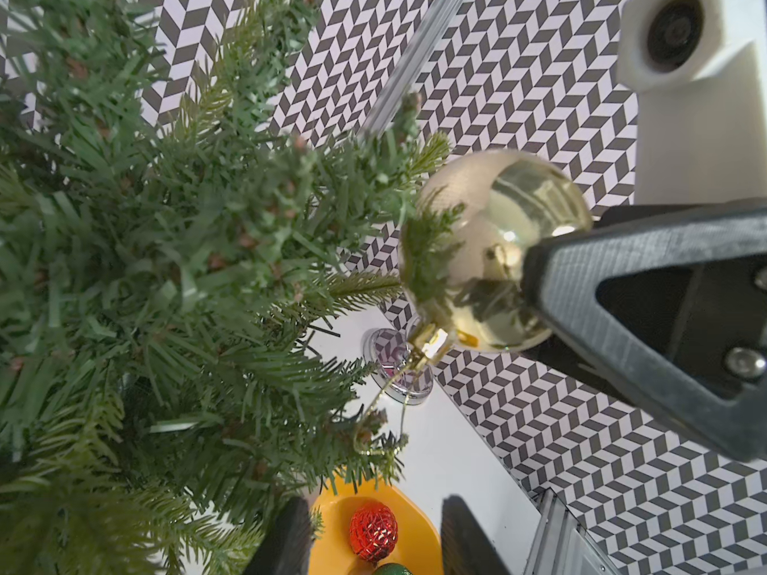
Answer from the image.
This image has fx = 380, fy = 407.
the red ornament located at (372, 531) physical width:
5.4 cm
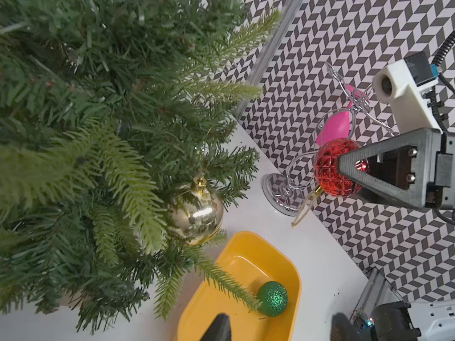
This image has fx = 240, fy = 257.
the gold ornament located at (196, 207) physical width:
4.7 cm
